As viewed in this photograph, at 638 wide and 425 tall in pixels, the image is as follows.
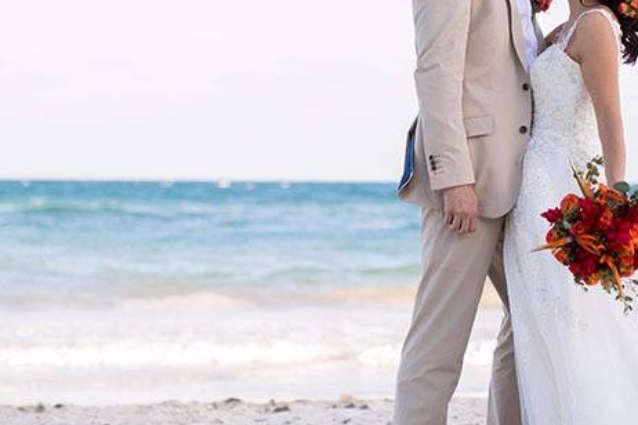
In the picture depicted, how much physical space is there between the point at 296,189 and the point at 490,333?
2583 cm

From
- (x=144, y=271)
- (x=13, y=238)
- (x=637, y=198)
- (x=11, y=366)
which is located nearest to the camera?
(x=637, y=198)

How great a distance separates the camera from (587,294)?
3790 mm

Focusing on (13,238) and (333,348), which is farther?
(13,238)

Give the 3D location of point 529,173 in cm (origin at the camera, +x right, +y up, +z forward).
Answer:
(68, 13, 395)

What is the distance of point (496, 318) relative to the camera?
11.2 metres

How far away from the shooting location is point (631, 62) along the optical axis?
4.16 meters

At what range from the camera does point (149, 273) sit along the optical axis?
53.5 feet

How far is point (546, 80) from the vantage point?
3.96 metres

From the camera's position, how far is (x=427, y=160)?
3.99 m

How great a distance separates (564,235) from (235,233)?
1879cm

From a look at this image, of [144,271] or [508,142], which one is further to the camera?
[144,271]

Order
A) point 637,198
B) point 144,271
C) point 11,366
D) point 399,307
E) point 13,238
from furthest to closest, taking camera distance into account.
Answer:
1. point 13,238
2. point 144,271
3. point 399,307
4. point 11,366
5. point 637,198

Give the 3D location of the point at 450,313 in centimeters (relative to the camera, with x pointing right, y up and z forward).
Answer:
(43, -33, 405)

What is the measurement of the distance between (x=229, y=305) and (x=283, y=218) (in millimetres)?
11972

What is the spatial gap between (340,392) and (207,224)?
16.9 m

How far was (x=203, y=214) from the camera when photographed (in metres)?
26.3

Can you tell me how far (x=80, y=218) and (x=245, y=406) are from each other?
1818 centimetres

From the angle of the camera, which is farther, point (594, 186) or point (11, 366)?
point (11, 366)

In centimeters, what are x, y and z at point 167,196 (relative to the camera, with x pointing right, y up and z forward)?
(-394, 42, 3242)

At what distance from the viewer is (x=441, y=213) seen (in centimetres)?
403

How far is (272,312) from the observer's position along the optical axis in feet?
41.9

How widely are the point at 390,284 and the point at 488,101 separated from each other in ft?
35.7
